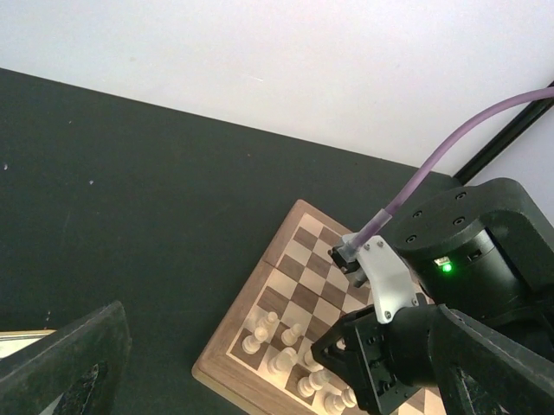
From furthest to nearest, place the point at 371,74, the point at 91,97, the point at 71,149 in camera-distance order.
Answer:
the point at 371,74 > the point at 91,97 > the point at 71,149

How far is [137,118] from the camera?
51.3 cm

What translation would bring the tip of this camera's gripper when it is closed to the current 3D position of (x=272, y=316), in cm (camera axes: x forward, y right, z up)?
(22.9, -0.7, -6.8)

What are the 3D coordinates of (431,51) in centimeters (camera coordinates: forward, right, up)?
(62.5, 28.4, 29.5)

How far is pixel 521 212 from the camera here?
0.15 m

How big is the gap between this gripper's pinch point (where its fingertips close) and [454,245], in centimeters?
10.6

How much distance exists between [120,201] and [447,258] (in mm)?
359

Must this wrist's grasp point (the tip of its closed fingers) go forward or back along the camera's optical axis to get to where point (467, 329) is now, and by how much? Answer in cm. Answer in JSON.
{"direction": "back", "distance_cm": 1.9}

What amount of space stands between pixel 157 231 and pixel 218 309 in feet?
0.38

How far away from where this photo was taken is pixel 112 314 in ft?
0.29

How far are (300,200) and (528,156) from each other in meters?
0.63

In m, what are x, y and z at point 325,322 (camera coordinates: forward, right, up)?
(0.377, 0.052, -0.125)

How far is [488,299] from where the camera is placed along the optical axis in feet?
0.54

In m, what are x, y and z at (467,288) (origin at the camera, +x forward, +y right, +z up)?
(0.166, 0.093, -0.038)

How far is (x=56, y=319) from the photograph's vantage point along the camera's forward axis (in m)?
0.29

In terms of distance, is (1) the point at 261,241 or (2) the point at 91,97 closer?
(1) the point at 261,241

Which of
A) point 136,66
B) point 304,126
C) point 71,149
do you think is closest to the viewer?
point 71,149

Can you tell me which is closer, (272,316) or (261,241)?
(272,316)

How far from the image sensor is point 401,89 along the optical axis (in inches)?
26.67

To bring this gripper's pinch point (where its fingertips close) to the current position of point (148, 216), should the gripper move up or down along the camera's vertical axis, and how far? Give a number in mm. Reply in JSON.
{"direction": "up", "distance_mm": 26}

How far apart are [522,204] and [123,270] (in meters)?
0.34

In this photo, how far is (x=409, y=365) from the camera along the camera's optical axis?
0.22 metres

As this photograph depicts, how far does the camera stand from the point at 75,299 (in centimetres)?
30.9

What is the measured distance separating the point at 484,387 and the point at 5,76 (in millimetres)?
612

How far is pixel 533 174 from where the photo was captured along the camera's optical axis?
2.553 feet

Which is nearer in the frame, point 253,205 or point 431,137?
point 253,205

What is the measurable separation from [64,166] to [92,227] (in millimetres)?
97
